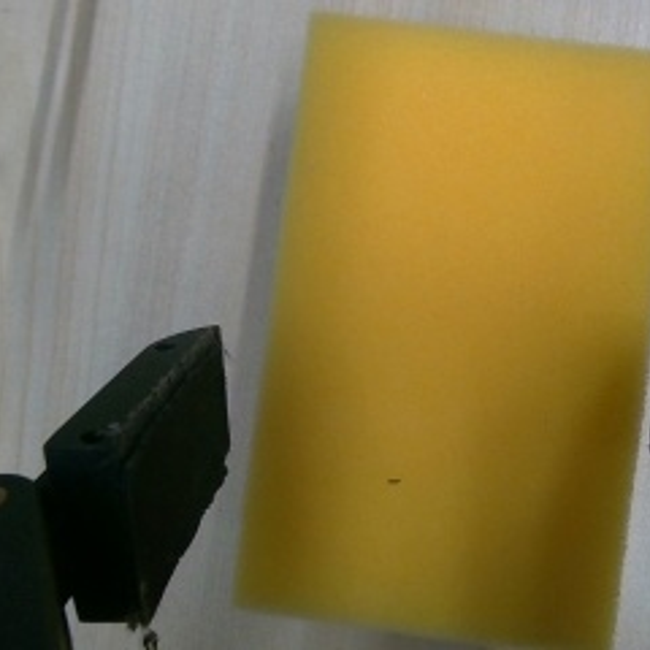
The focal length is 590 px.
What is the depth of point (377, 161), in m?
0.11
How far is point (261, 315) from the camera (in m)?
0.14
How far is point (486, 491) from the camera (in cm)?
10.6
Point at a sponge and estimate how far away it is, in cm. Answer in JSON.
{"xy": [467, 337], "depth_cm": 10.7}
